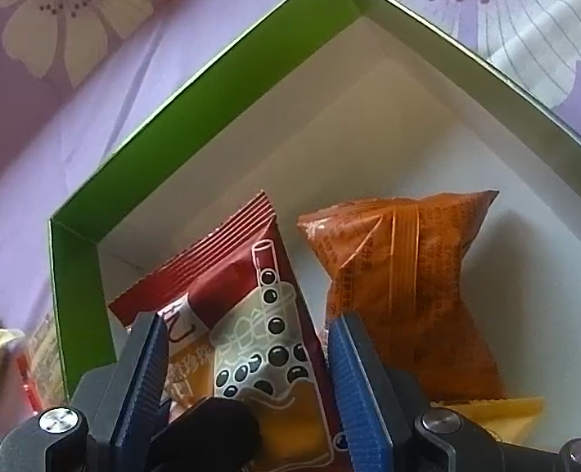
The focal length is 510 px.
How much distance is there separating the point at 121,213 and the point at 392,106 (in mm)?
156

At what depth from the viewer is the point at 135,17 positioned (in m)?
0.482

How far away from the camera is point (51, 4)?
469mm

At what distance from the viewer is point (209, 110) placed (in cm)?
24.5

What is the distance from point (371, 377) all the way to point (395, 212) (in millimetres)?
79

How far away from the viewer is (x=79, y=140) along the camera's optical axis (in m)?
0.422

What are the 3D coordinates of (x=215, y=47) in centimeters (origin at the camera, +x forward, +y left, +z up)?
(35.6, 5.5, 14.0)

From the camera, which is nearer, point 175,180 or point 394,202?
point 394,202

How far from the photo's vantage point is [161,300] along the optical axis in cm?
14.2

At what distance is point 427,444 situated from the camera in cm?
7.9

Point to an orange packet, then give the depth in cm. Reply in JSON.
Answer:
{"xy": [414, 284], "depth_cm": 15.2}

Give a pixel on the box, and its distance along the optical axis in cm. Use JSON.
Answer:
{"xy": [78, 292], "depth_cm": 23.4}

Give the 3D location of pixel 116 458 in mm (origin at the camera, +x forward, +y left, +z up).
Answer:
(75, 28, -38)

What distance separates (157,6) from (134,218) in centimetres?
29.2

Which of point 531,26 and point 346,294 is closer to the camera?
point 346,294

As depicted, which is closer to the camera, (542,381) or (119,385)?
(119,385)

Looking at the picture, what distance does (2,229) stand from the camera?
1.470 feet

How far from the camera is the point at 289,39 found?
0.234 metres

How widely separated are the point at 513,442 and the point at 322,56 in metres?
0.198
